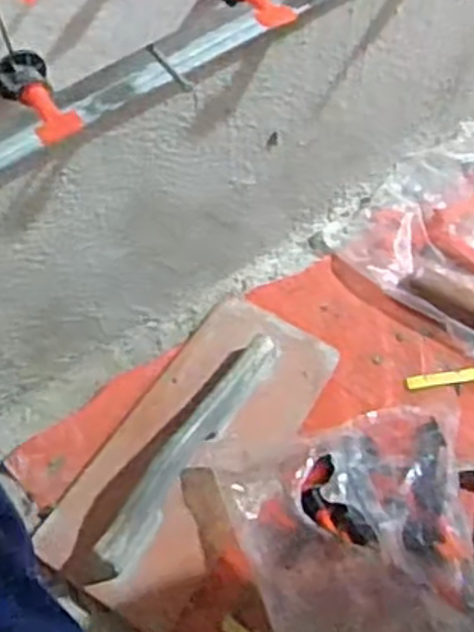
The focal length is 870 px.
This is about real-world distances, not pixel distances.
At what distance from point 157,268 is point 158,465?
0.589 ft

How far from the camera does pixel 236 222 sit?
829 millimetres

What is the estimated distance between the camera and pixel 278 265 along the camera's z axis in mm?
916

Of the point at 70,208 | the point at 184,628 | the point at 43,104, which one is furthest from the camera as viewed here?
the point at 184,628

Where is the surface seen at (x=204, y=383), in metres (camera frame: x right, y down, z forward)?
(-0.031, 0.065, 0.838)

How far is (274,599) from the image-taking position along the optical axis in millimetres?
731

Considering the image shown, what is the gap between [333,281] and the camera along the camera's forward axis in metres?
0.896

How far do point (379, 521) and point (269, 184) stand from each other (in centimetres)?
32.1

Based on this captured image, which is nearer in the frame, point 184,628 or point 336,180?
point 184,628

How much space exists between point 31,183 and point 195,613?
0.386 meters

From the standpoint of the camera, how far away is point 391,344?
0.867 metres

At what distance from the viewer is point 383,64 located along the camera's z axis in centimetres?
77.5

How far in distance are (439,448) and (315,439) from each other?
0.364 ft

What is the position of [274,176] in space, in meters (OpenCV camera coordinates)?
(0.035, -0.129, 0.809)

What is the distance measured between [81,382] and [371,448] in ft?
0.950

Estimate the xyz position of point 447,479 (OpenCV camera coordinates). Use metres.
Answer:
(0.180, 0.140, 0.740)

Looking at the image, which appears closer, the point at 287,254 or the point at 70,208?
the point at 70,208

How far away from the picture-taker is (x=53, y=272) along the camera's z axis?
70.4 centimetres

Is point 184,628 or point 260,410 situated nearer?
point 184,628

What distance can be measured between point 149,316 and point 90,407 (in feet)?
0.342

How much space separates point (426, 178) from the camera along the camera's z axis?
37.23 inches

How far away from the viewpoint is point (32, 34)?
1.636 feet

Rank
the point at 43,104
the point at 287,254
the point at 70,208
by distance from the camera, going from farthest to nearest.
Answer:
the point at 287,254, the point at 70,208, the point at 43,104
